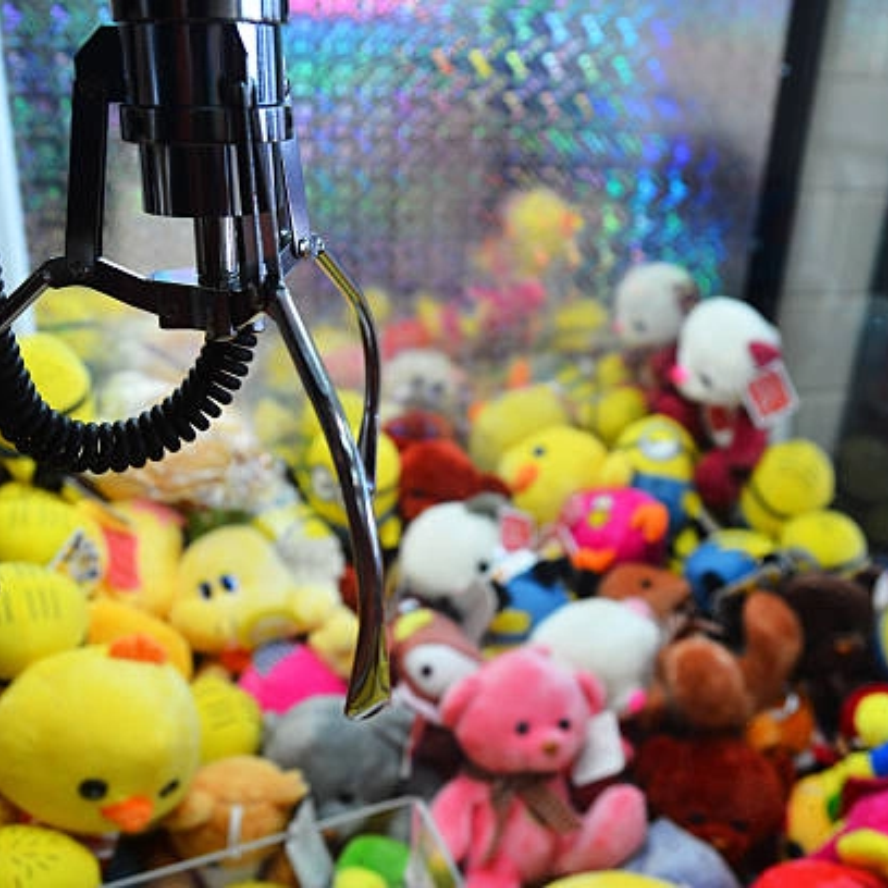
What would you say the width of the gray mouse plush near (340, 754) is? A rough figure will do.
Answer:
4 inches
So which is further, the chrome claw arm near (355, 503) or the gray mouse plush near (340, 754)?
Answer:
The gray mouse plush
Which sits in front relative to the camera, the brown teddy bear near (725, 671) or the minion plush near (11, 630)?
Answer:
The minion plush
what is distance of the yellow chick plush near (94, 738) to the camera
A rough figure will do.
Answer:
28 inches
What's your best estimate of how long the chrome claw arm near (355, 503) is? A rough figure will do.
Answer:
6 inches
Determine the length of the hello kitty plush near (728, 392). A rough figure will do.
Answer:
7 inches
Find the distance between the hello kitty plush near (728, 392) and the camera. A rough figure will do.
Answer:
43 inches
